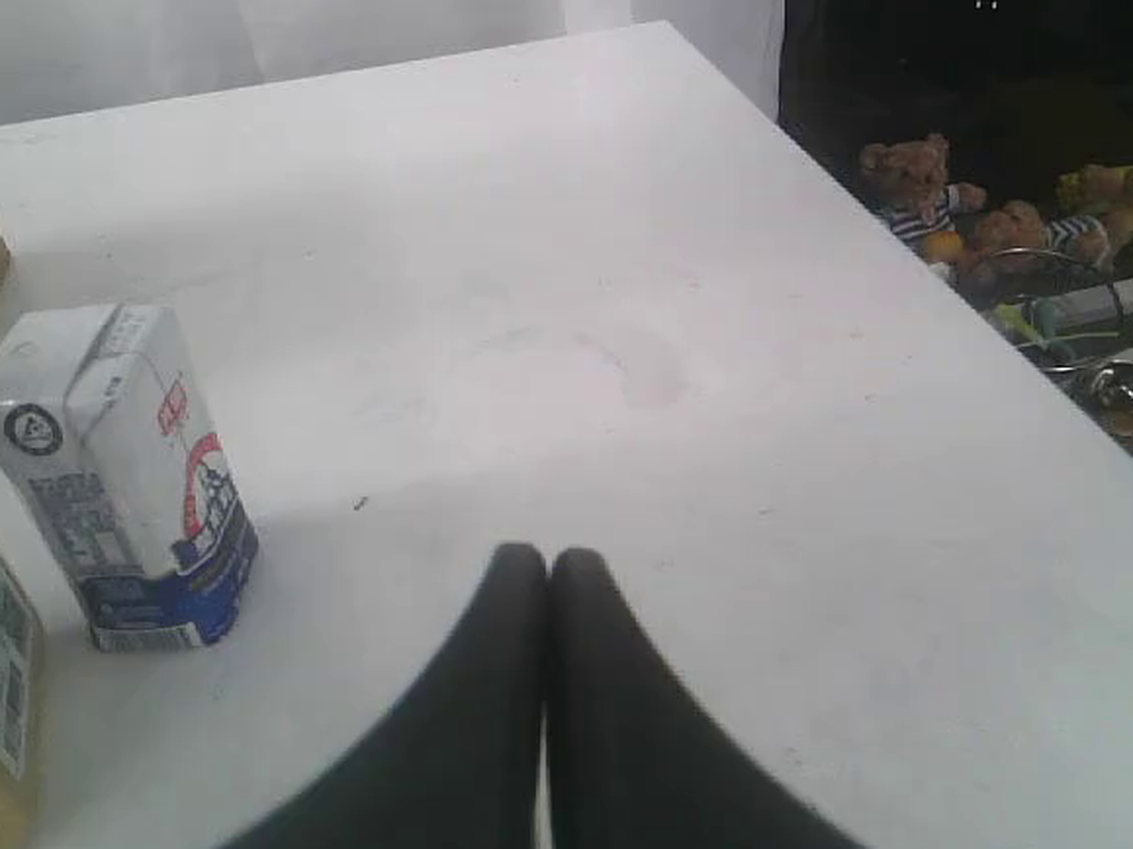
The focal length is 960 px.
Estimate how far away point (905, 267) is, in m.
0.436
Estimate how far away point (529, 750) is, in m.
0.077
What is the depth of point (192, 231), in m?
0.528
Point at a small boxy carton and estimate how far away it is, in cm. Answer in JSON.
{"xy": [124, 472], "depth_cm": 26.5}
